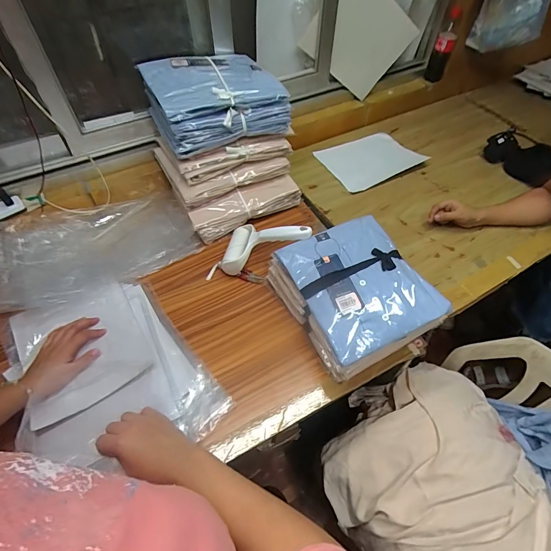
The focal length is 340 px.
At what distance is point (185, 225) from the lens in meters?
0.754

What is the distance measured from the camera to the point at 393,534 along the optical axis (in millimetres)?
647

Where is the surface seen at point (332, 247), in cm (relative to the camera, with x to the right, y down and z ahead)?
(10.6, -5.3, 63.3)

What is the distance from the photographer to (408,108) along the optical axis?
1.136m

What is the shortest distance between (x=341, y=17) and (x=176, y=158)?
59.5 cm

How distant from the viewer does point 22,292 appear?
0.637 m

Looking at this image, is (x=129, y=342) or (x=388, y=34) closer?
(x=129, y=342)

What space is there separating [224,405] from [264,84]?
0.639 meters

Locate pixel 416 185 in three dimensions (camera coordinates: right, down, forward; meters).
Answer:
(0.374, -0.239, 0.906)

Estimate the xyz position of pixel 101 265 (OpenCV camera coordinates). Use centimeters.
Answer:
(-35.6, -2.0, 70.1)

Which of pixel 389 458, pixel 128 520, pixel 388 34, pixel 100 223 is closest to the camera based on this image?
pixel 128 520

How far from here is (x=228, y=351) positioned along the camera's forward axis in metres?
0.631

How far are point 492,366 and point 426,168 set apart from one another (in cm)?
97.7

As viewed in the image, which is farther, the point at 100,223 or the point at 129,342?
the point at 100,223

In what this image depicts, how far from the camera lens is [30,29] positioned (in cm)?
58.8

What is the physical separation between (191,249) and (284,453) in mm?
969

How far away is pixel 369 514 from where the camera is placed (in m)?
0.675

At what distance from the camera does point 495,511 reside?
0.623 metres

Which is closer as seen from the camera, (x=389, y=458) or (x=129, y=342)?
(x=129, y=342)

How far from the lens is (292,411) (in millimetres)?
577

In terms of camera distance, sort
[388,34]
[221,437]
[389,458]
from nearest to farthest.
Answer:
[221,437] → [389,458] → [388,34]

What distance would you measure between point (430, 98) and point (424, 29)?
20.2 cm

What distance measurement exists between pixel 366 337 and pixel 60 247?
64.7 centimetres
